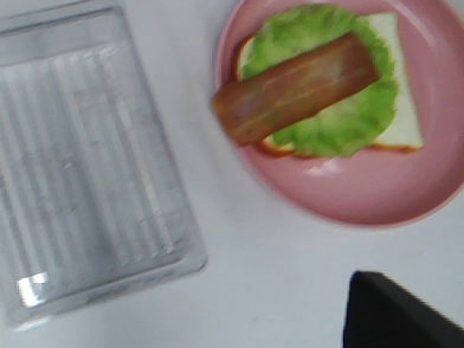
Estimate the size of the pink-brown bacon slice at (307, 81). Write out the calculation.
True size ≈ 12.2 cm
Opposite edges: (221, 123), (368, 52)
Size in the image = √((368 - 221)² + (123 - 52)²) = 163 px
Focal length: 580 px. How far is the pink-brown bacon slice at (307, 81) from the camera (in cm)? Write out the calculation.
Depth = focal length · true size / size in the image = 580 · 12.2 / 163 = 43.4 cm
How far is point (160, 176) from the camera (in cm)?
42.5
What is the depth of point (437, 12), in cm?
44.8
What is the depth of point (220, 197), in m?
0.431
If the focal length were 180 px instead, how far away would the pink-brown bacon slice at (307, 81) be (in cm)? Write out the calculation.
Depth = focal length · true size / size in the image = 180 · 12.2 / 163 = 13.5 cm
